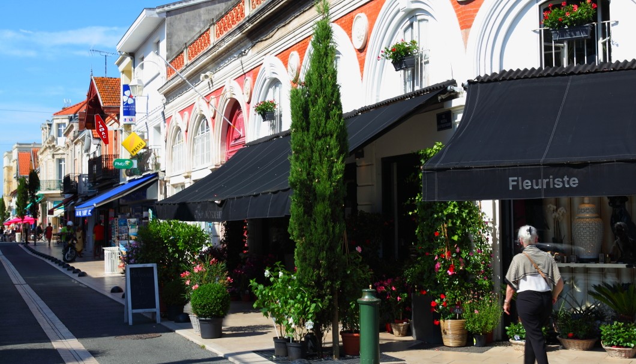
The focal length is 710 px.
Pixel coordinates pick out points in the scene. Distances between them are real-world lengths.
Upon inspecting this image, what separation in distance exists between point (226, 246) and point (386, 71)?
7496 millimetres

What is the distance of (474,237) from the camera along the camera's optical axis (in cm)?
957

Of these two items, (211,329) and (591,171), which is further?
(211,329)

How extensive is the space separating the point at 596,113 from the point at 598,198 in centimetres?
157

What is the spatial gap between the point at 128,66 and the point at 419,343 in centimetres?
2732

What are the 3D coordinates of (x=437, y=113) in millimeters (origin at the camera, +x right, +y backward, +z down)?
(1784, -10508, -1019)

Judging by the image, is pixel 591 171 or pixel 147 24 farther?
pixel 147 24

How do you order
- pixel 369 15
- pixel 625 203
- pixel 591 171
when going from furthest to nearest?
pixel 369 15, pixel 625 203, pixel 591 171

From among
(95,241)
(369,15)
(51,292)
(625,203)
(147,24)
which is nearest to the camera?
(625,203)

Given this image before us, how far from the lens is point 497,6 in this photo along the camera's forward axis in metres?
9.69

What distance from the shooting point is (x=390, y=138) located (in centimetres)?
1182

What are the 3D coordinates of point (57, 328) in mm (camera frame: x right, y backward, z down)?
(-4422, -11961, 2483)

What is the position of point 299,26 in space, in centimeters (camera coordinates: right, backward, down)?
(-39, -1502, -332)

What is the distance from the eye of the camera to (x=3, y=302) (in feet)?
52.4

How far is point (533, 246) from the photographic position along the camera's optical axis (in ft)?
24.0

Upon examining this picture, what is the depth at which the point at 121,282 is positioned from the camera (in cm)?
2083

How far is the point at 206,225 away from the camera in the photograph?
21703 mm

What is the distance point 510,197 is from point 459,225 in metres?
2.04

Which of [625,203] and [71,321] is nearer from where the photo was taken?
[625,203]

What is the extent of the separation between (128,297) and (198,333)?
1931 millimetres

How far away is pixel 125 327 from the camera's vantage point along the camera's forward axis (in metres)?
12.0

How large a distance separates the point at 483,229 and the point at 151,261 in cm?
662

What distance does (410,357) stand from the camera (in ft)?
29.2
